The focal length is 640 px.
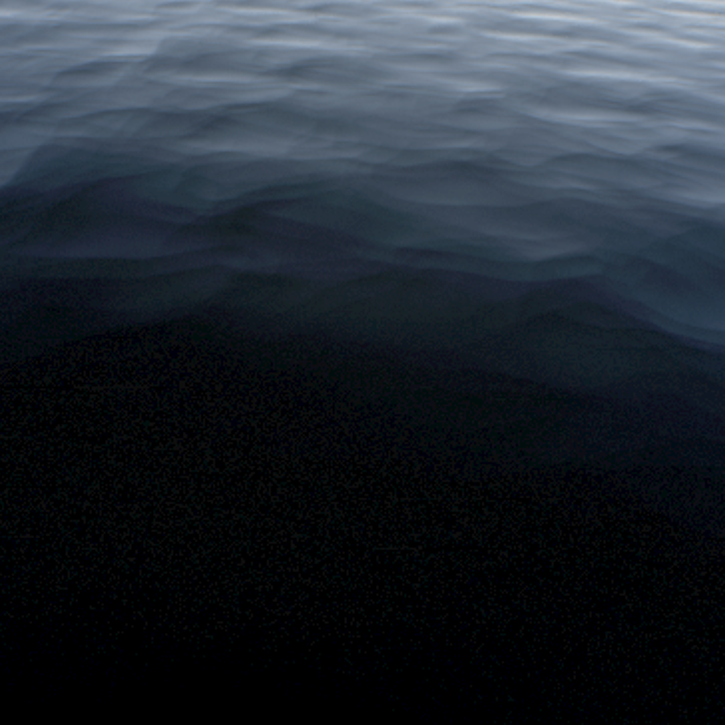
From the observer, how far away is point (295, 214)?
2251cm

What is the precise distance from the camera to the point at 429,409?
1482cm

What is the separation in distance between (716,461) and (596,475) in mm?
2947

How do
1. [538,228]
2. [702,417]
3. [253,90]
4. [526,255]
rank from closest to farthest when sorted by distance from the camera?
1. [702,417]
2. [526,255]
3. [538,228]
4. [253,90]

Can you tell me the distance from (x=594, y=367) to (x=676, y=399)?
78.1 inches

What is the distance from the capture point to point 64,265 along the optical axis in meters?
17.8

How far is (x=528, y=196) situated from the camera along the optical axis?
1039 inches

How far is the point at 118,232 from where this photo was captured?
1991cm

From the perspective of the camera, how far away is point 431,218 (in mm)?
23615

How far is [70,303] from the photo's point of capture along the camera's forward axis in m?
16.3

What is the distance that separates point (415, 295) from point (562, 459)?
22.7 feet

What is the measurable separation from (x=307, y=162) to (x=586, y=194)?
11.0m

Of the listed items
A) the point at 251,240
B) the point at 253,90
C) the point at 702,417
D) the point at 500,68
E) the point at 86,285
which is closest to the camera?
the point at 702,417

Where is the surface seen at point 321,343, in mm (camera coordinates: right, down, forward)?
(-1126, -425, 16355)

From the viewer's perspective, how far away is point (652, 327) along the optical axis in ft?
62.9

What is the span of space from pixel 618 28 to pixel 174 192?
5148 cm

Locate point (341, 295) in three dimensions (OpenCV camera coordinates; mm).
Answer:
(-705, -1815, 18461)

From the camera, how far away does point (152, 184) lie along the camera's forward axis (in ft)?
75.8

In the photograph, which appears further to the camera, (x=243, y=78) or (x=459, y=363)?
(x=243, y=78)

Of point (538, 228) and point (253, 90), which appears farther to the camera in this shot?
point (253, 90)

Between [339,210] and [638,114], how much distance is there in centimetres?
2282

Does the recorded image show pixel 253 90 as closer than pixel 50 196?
No

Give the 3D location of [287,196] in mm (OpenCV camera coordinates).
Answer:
(-2839, -5868, 23619)
